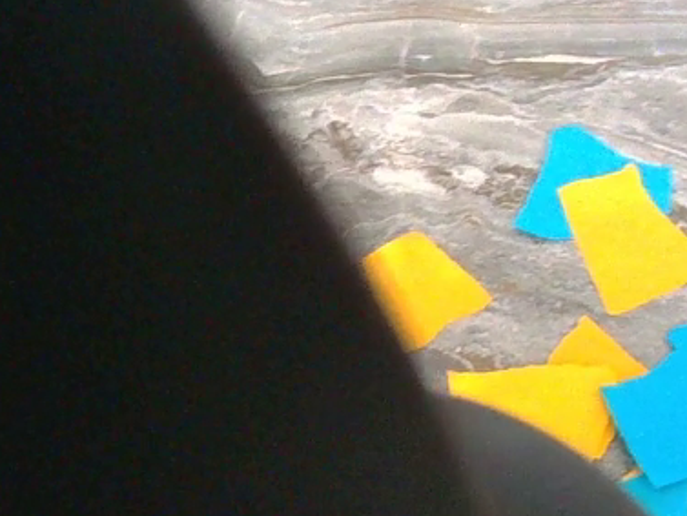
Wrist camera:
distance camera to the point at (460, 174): 35cm
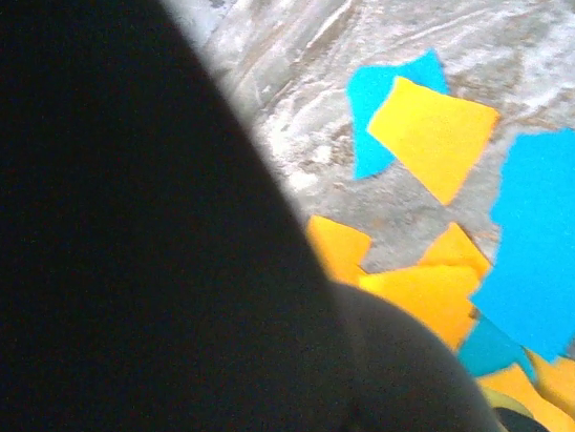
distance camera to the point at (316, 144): 29cm
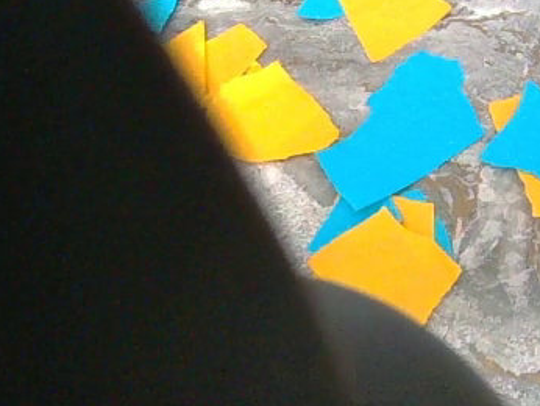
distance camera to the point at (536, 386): 24cm
